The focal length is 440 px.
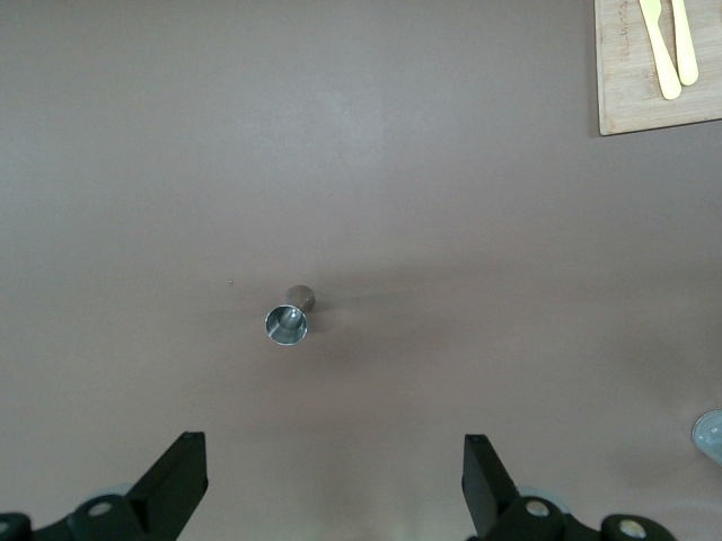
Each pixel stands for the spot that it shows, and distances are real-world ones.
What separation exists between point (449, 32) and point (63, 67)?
476 mm

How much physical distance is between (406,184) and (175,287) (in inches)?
13.54

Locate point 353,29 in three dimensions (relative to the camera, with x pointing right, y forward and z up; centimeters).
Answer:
(-1.4, 53.2, 30.1)

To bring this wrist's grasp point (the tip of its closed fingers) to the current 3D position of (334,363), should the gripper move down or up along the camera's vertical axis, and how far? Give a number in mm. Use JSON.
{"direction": "down", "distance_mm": 65}

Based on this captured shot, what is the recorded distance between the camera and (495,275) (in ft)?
1.99

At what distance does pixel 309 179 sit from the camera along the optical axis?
57.0 cm

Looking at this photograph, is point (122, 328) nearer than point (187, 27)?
No

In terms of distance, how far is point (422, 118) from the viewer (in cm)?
55.7

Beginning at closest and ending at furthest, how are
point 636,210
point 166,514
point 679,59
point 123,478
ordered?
point 166,514 < point 679,59 < point 636,210 < point 123,478

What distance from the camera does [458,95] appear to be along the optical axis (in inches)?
21.71

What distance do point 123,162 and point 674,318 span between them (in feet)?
2.59

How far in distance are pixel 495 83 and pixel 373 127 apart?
0.16m

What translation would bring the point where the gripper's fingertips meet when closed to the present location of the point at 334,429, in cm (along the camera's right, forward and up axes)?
(-3.5, 48.7, -16.9)

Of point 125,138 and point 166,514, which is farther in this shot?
point 125,138

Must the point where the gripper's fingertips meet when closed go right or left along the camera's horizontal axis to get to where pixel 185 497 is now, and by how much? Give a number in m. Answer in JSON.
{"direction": "left", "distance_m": 0.046}

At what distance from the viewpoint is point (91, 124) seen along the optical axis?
54.8cm

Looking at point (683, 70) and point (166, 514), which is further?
point (683, 70)

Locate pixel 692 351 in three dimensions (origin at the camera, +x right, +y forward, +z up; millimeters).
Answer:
(481, 637, -112)

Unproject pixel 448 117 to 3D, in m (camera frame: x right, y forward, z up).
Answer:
(0.107, 0.557, 0.202)

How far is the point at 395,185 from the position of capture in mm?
575

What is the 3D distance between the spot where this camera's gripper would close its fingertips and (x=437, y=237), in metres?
0.46

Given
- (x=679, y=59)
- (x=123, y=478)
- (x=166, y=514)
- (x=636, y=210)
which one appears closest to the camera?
(x=166, y=514)

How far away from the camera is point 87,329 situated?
607 mm

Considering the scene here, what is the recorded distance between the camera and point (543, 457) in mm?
671

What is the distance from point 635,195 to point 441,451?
45.8cm

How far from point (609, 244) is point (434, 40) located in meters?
0.36

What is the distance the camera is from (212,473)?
66.2cm
